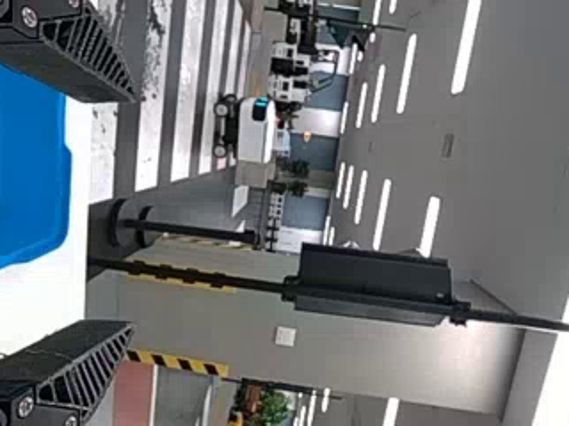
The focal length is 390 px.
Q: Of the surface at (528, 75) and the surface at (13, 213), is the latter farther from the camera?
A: no
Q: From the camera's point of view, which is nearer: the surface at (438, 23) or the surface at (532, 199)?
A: surface at (532, 199)
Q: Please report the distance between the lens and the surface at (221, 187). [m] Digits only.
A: 5.55
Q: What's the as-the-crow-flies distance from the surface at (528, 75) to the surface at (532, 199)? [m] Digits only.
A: 0.98
